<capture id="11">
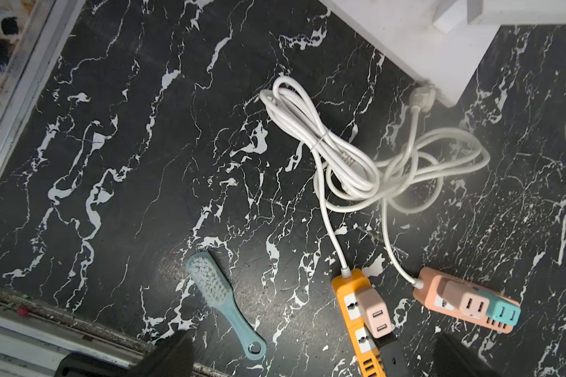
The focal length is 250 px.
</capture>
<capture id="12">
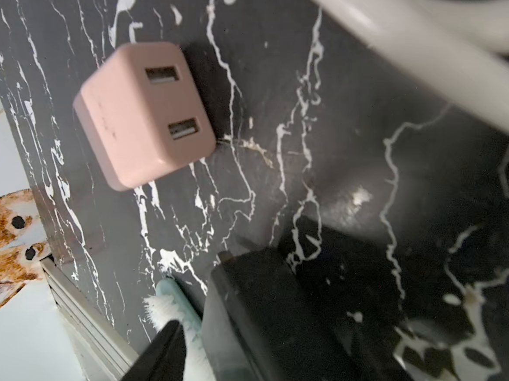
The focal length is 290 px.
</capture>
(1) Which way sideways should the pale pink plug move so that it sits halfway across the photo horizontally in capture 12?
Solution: Right.
